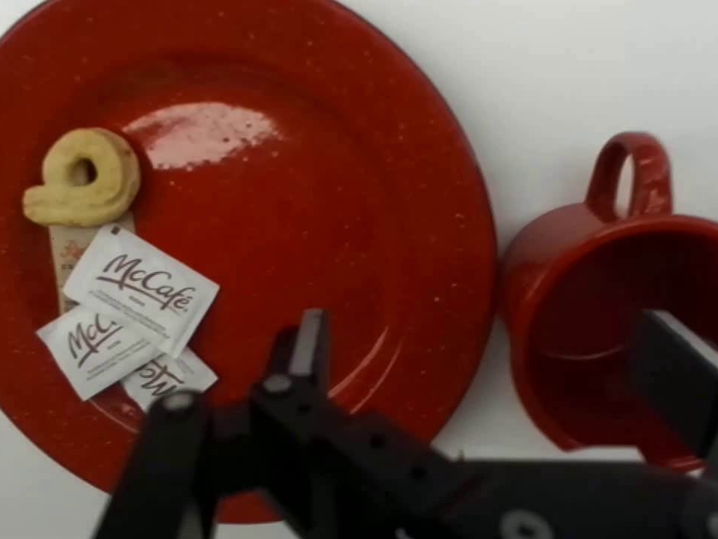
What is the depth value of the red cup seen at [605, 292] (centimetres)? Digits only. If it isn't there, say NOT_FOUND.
25.0
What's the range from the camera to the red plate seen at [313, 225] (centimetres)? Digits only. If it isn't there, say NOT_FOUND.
26.5
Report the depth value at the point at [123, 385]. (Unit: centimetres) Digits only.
28.9
